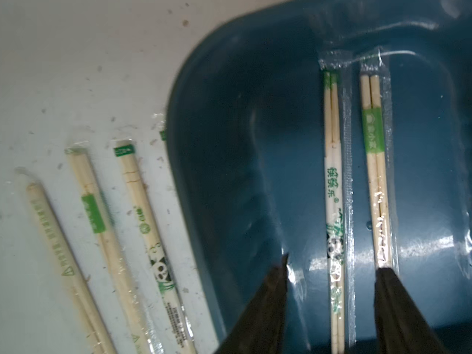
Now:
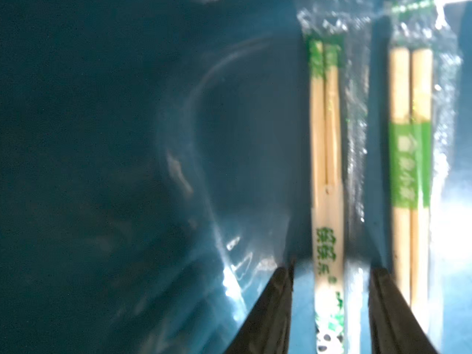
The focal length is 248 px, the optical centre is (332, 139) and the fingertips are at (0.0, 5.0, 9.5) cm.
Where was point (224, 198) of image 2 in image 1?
[273, 155]
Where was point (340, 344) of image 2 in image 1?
[341, 246]
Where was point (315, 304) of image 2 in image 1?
[326, 217]
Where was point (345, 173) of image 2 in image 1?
[342, 136]
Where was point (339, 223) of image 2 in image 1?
[340, 164]
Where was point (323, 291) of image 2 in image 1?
[331, 207]
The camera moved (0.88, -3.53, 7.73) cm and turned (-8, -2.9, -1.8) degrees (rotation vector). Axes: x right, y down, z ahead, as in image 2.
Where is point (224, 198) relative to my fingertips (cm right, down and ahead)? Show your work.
Same point in image 1: (273, 155)
Lens distortion: small
Corrected for the turn = (273, 155) rotated by (8, 2.9, 1.8) degrees = (286, 119)
Disparity in y = 119 - 198 = -79 px
Pixels from centre = 119 - 139 = -20 px
Depth = (focal length · move down - pixels from centre · move ahead) / disparity = (248 · (-3.53) - (-20) · 7.73) / (-79) = (-875.44 - (-154.6)) / (-79) = -720.84 / (-79) = 9.1 cm
Right of the camera ≈ -4.0 cm
Down from the camera ≈ 2.0 cm
From the fingertips = (right, down, depth) - fingertips = (-4.0, 2.0, 9.1) - (0.0, 5.0, 9.5) = (-4.0, -3.0, -0.4) cm
Between the fingers? no
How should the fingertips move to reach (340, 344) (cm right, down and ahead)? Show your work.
Same point in image 1: (341, 246)
Lens distortion: small
Corrected for the turn = (341, 246) rotated by (8, 2.9, 1.8) degrees = (350, 208)
Disparity in y = 208 - 344 = -136 px
Pixels from centre = 208 - 139 = 69 px
Depth = (focal length · move down - pixels from centre · move ahead) / disparity = (248 · (-3.53) - 69 · 7.73) / (-136) = (-875.44 - 533.37) / (-136) = -1408.81 / (-136) = 10.4 cm
Right of the camera ≈ 0.4 cm
Down from the camera ≈ 8.1 cm
From the fingertips = (right, down, depth) - fingertips = (0.4, 8.1, 10.4) - (0.0, 5.0, 9.5) = (0.4, 3.1, 0.9) cm
Between the fingers? no
